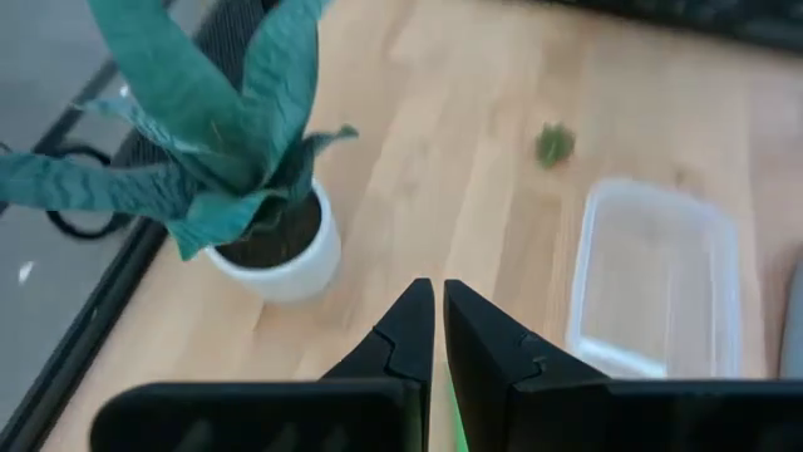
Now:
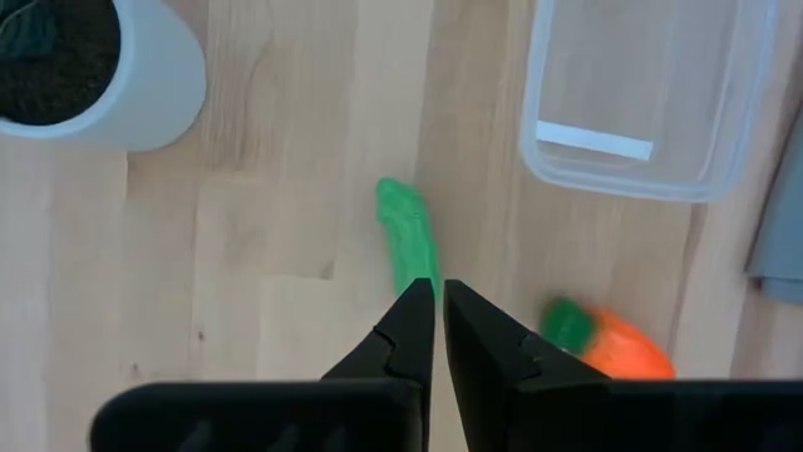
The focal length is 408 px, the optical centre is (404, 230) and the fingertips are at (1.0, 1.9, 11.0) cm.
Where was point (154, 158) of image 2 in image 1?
[281, 310]
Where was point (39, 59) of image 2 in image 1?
[262, 232]
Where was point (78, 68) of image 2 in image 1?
[281, 242]
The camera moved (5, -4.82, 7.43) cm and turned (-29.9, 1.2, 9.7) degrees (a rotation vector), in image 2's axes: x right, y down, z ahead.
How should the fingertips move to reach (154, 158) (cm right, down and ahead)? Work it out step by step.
In image 1: (281, 310)
Lens distortion: small
Without the rotation = (281, 310) rotated by (29.9, -1.2, -9.7) degrees = (266, 114)
Disparity in x = 266 - 154 = 112 px
Pixels from centre = 266 - 404 = -138 px
Depth = (focal length · move right - pixels from centre · move ahead) / disparity = (408 · 5 - (-138) · 7.43) / 112 = (2040 - (-1025.34)) / 112 = 3065.34 / 112 = 27.4 cm
Right of the camera ≈ -17.0 cm
Down from the camera ≈ -4.8 cm
Offset = (right, down, depth) - fingertips = (-17.0, -4.8, 27.4) - (1.0, 1.9, 11.0) = (-18.0, -6.7, 16.4) cm
Would closing now pinch that exact spot? no
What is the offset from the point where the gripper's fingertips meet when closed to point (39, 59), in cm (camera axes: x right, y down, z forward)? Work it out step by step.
In image 1: (262, 232)
Lens distortion: small
Without the rotation = (262, 232) rotated by (29.9, -1.2, -9.7) degrees = (216, 29)
Disparity in x = 216 - 39 = 177 px
Pixels from centre = 216 - 404 = -188 px
Depth = (focal length · move right - pixels from centre · move ahead) / disparity = (408 · 5 - (-188) · 7.43) / 177 = (2040 - (-1396.84)) / 177 = 3436.84 / 177 = 19.4 cm
Right of the camera ≈ -17.6 cm
Down from the camera ≈ -8.2 cm
Offset = (right, down, depth) - fingertips = (-17.6, -8.2, 19.4) - (1.0, 1.9, 11.0) = (-18.6, -10.1, 8.4) cm
Would closing now pinch that exact spot? no
